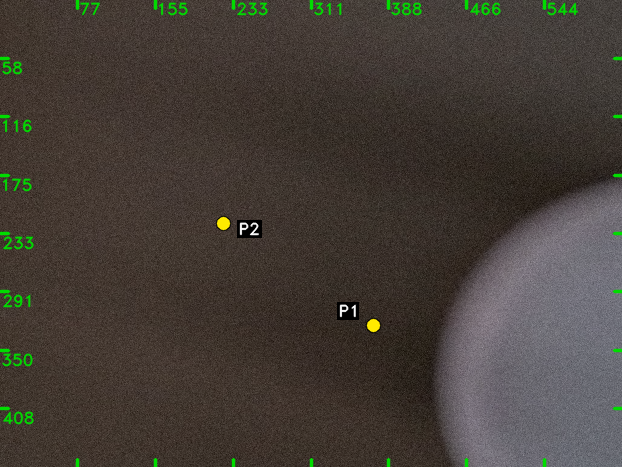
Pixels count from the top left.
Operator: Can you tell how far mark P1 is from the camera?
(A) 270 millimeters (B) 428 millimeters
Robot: B
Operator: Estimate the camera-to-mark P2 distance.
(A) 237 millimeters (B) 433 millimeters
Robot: B
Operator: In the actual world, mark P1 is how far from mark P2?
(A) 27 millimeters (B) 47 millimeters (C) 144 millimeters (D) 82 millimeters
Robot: D
